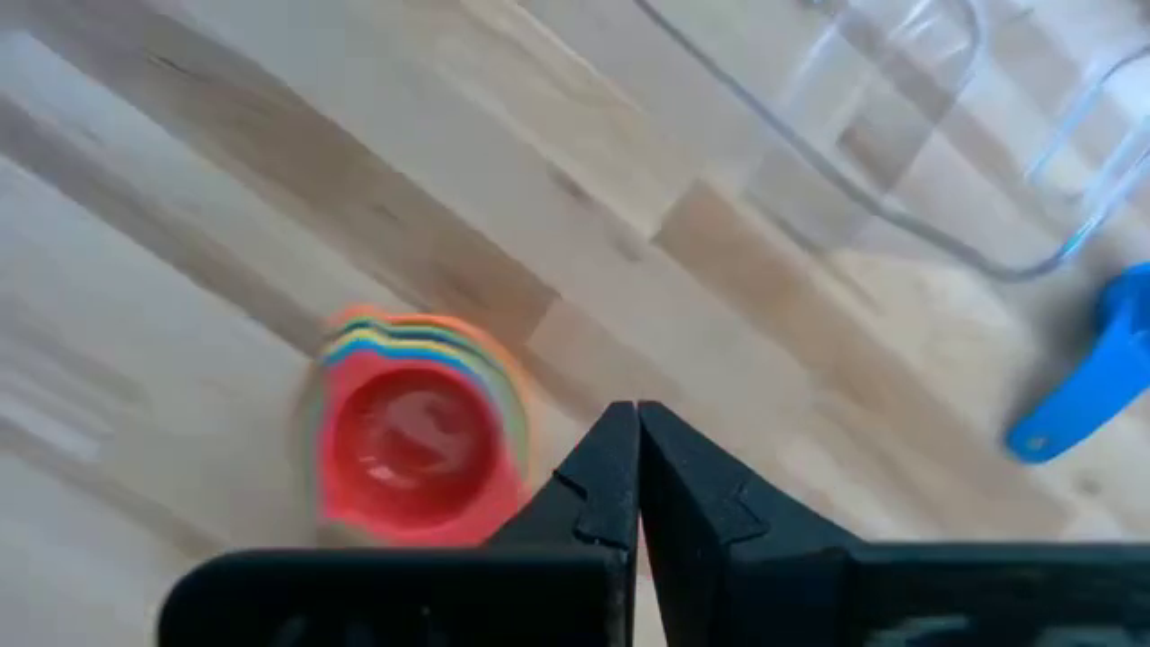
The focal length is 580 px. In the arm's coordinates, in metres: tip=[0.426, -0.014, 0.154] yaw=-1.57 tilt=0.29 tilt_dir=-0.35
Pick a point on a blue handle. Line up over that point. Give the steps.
Blue handle: at (1107, 380)
Where the gripper would land: (573, 335)
Gap right in the picture ≈ 0.277 m
Gap up in the picture ≈ -0.025 m
Picture right, in the arm's axes = (cos(yaw), sin(yaw)) = (cos(-1.57), sin(-1.57)) = (0.001, -1.000)
Picture up, in the arm's axes = (-sin(yaw), cos(yaw)) = (1.000, 0.001)
Move = gap right × picture right + gap up × picture up = 0.277 × (0.001, -1.000) + (-0.025) × (1.000, 0.001) = (-0.025, -0.277) m
Goal = tip + move = (0.426, -0.014) + (-0.025, -0.277) = (0.401, -0.291) m
Distance to move = √((-0.025)² + (-0.277)²) = 0.278 m
Lined up before moving (within 0.02 m)? 0.278 ≥ 0.02, so no
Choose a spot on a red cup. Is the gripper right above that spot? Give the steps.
Red cup: at (421, 484)
Where the gripper would land: (573, 335)
Gap right in the picture ≈ -0.059 m
Gap up in the picture ≈ -0.046 m
Picture right, in the arm's axes = (cos(yaw), sin(yaw)) = (cos(-1.57), sin(-1.57)) = (0.001, -1.000)
Picture up, in the arm's axes = (-sin(yaw), cos(yaw)) = (1.000, 0.001)
Move = gap right × picture right + gap up × picture up = -0.059 × (0.001, -1.000) + (-0.046) × (1.000, 0.001) = (-0.046, 0.059) m
Goal = tip + move = (0.426, -0.014) + (-0.046, 0.059) = (0.380, 0.045) m
Distance to move = √((-0.046)² + 0.059²) = 0.075 m
Lined up (within 0.02 m)? 0.075 ≥ 0.02, so no
